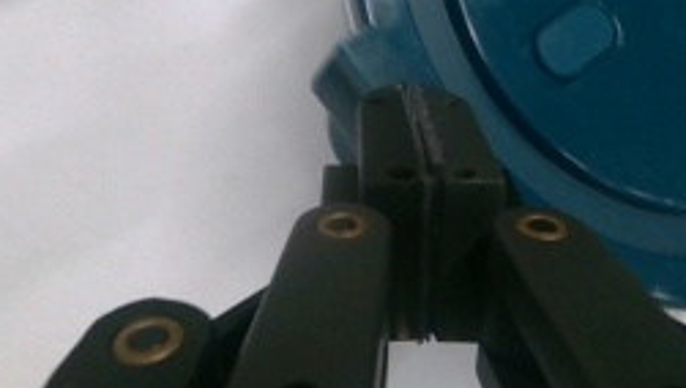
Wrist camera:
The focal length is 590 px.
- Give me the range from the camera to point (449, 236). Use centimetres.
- Its depth is about 8.3cm.
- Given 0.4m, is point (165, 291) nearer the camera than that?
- Yes
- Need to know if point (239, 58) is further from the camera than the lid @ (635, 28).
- Yes
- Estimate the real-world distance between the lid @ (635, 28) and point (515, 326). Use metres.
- roughly 0.082m
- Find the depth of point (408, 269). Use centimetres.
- 8.6cm from the camera.
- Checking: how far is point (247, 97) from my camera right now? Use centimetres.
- Point (247, 97) sits about 17.0cm away.
